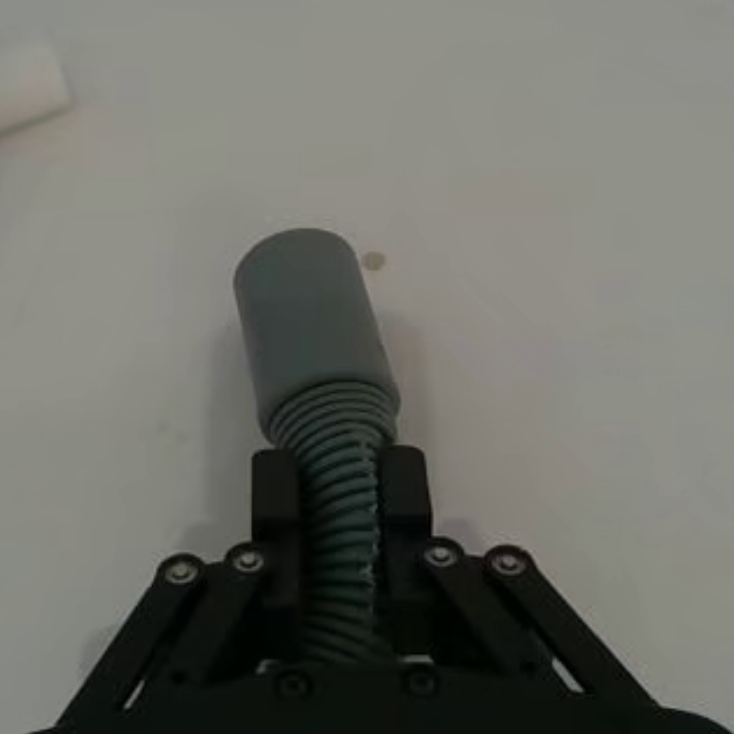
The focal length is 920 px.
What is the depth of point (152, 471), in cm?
17.8
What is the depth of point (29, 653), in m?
0.161
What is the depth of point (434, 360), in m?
0.188
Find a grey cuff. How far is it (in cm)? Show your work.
Pixel: (313, 329)
Edge pixels: (245, 347), (374, 313)
Span in the image = sqrt((374 - 245)**2 + (347 - 313)**2) = 133 px
Real span ~ 2.6 cm
Depth = focal length * real span / span in the image = 920 * 2.6 / 133 = 18.0 cm
